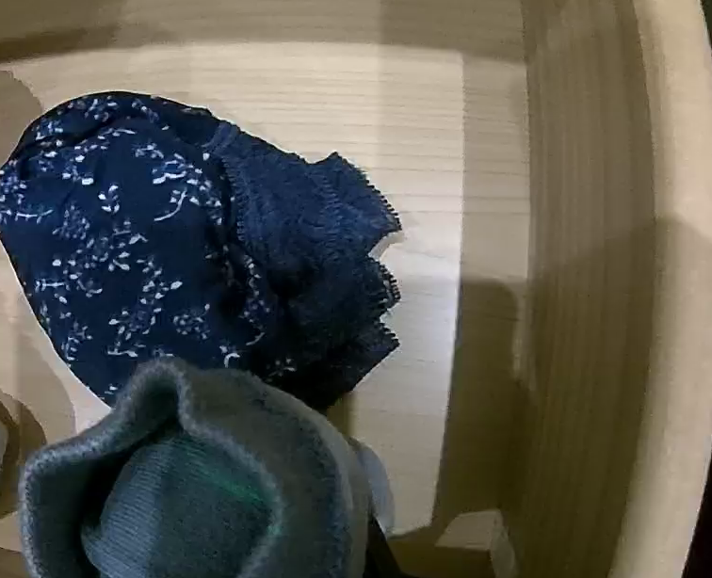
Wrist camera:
What distance is the spot at (250, 575) from the camera at?
It's roughly 0.071 m from the lens.
How much distance separates the camera from the spot at (267, 287)?
The spot at (267, 287) sits about 0.139 m away.
How far apart, point to point, are the spot at (267, 287) and the spot at (675, 393)?
It comes to 0.094 m.
hey which is further back, the spot at (263, 207) or the spot at (675, 393)
Farther: the spot at (263, 207)
is the spot at (144, 438) closer than 0.034 m to the camera
No.
Looking at this photo, would you say the spot at (615, 441) is nearer to the camera than the spot at (268, 22)?
Yes.
how far the spot at (144, 438) from the spot at (263, 207)
My estimate is 0.074 m.
